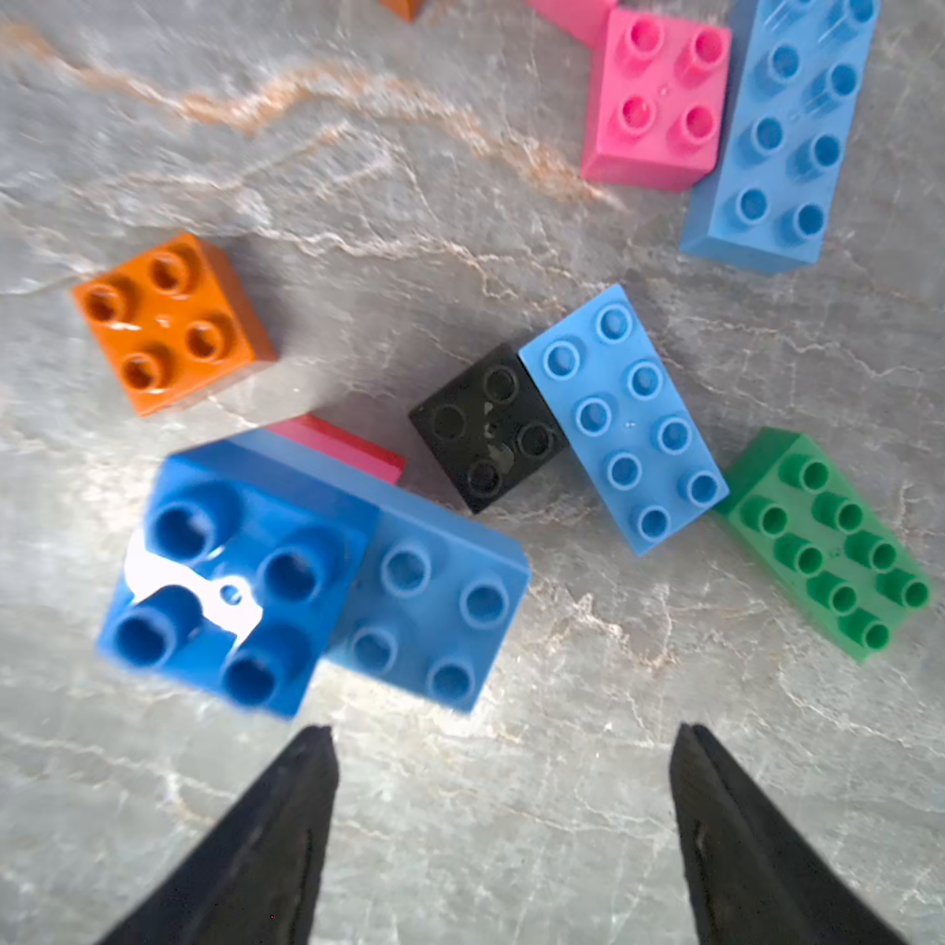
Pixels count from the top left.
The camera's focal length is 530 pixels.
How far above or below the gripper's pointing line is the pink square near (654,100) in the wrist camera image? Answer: up: 10.4 centimeters
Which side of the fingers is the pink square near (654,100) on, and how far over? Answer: right: 3.8 centimeters
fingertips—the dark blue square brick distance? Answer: around 5.5 centimeters
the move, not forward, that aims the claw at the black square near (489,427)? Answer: left: 0.4 centimeters, up: 3.3 centimeters
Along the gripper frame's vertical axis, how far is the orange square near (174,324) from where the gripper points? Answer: up: 5.8 centimeters
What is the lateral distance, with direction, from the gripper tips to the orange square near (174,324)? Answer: left: 8.0 centimeters
